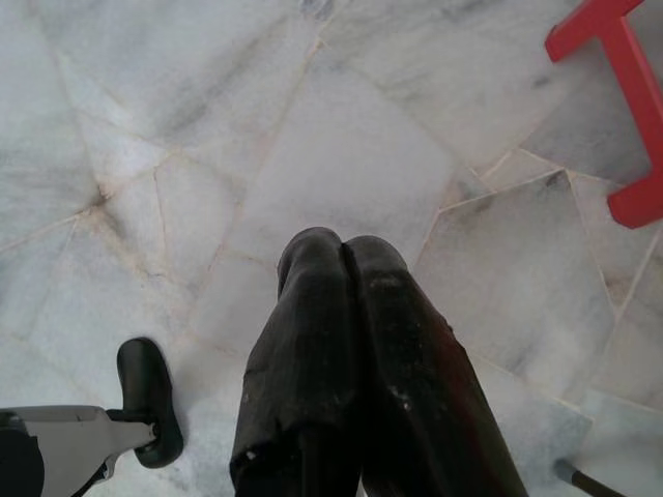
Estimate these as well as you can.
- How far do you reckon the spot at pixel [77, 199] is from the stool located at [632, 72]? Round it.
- ~83 cm
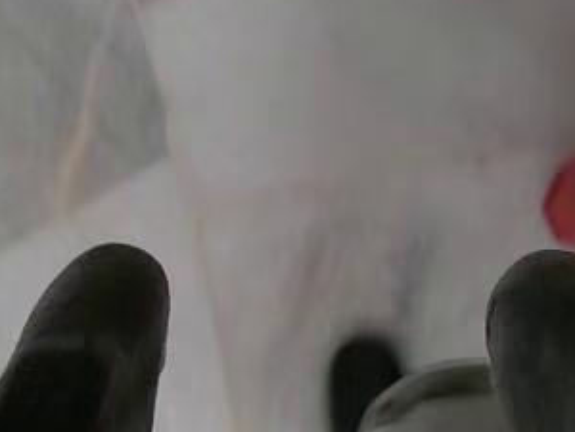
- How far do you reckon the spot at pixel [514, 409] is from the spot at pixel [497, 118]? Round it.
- ~59 cm
